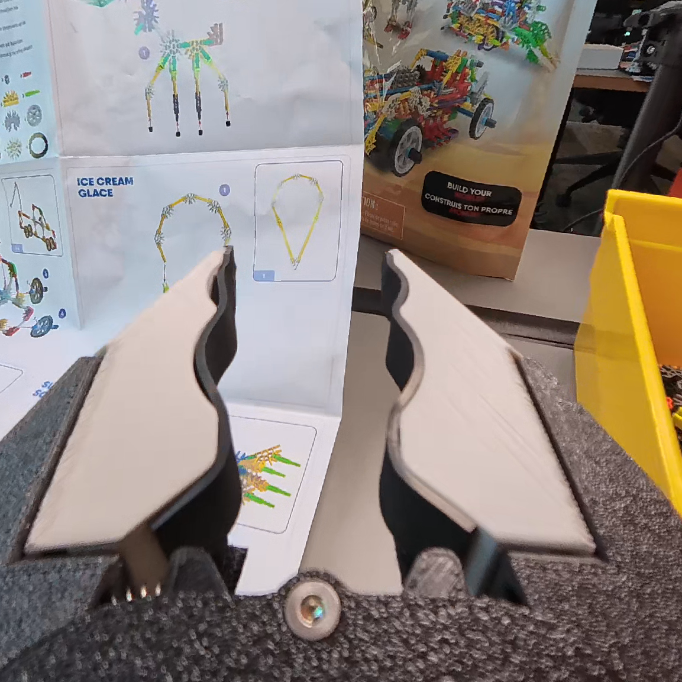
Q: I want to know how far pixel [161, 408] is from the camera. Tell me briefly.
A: Looks like 0.081 m.
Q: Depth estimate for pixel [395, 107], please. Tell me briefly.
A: About 0.350 m.
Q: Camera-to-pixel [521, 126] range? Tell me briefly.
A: Around 0.301 m.
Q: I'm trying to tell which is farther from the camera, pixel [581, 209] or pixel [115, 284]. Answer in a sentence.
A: Pixel [581, 209] is the farther one.
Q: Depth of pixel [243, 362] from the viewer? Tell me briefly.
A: Maybe 0.259 m.
